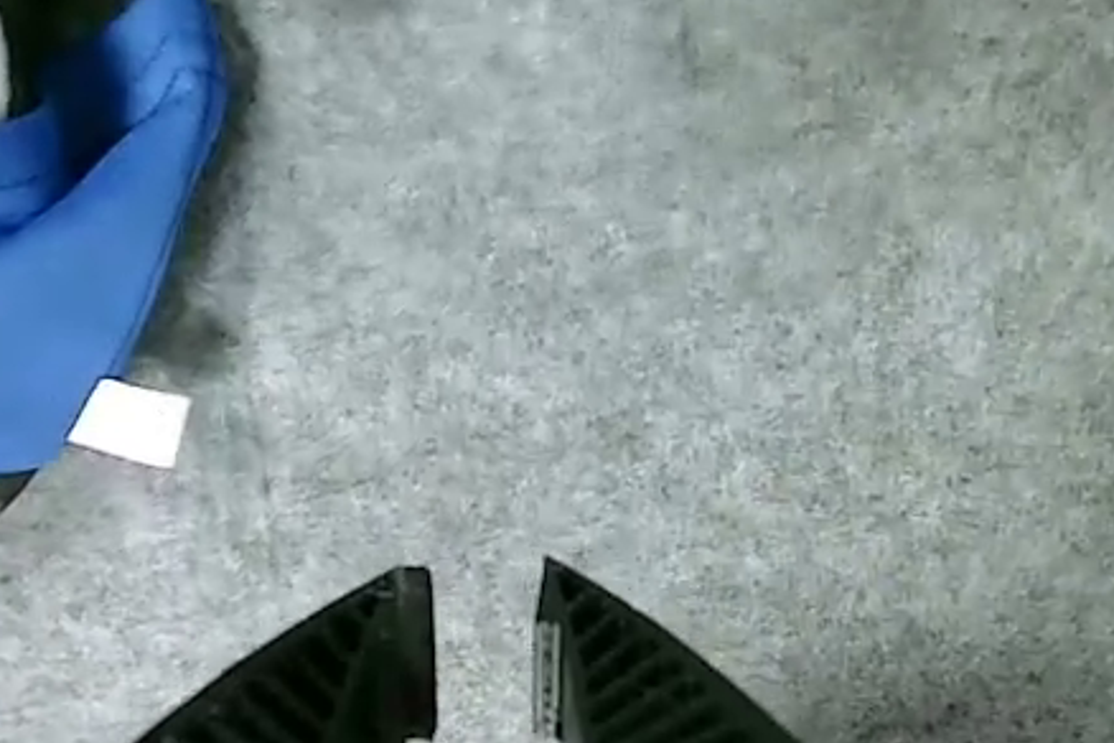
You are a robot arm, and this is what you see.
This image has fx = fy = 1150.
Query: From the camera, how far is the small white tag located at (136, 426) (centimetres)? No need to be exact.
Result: 21cm
